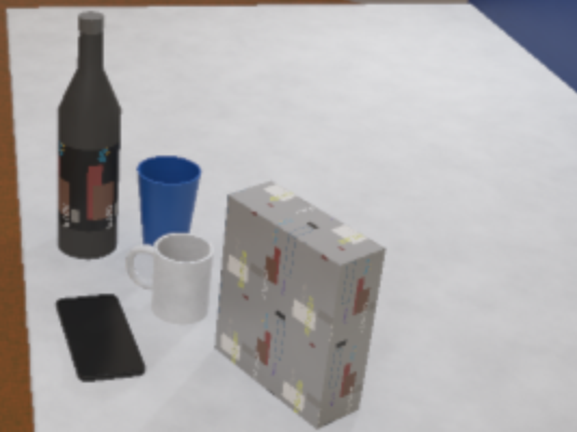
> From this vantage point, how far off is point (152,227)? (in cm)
136
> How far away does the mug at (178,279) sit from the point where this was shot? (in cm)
123
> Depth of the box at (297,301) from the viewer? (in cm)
109
